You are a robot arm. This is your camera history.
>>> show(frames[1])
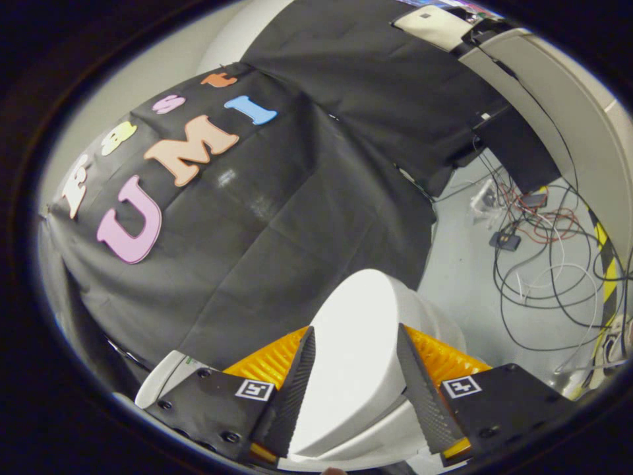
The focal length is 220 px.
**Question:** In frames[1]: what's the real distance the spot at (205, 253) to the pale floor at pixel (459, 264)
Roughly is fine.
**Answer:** about 89 centimeters

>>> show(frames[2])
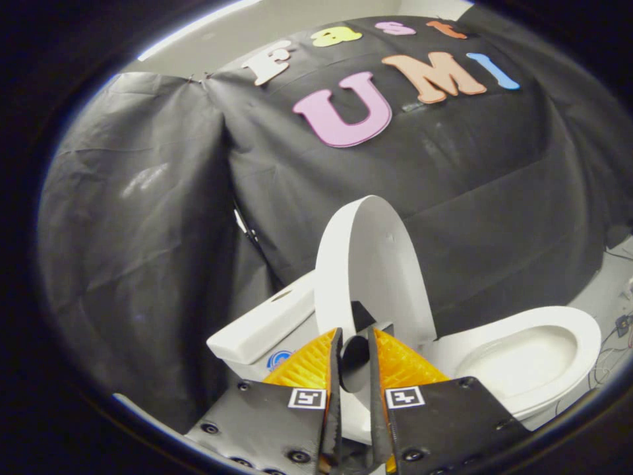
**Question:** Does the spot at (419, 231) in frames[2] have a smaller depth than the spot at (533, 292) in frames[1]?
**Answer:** no

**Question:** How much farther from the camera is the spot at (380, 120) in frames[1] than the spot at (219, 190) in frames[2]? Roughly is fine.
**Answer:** 29 centimeters

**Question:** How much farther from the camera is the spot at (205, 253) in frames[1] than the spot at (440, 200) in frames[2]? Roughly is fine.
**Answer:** 9 centimeters

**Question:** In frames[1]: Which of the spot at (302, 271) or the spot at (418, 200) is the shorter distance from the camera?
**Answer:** the spot at (302, 271)

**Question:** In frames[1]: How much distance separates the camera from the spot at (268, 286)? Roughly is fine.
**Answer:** about 70 centimeters

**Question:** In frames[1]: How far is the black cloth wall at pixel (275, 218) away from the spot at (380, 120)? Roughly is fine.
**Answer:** about 76 centimeters

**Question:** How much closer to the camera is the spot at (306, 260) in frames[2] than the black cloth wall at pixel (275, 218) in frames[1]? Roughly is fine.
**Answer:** 11 centimeters

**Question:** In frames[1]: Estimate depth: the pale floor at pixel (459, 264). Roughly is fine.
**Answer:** about 65 centimeters

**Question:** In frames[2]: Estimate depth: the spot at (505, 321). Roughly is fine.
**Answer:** about 26 centimeters

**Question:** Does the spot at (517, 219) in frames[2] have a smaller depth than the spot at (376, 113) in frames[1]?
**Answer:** yes

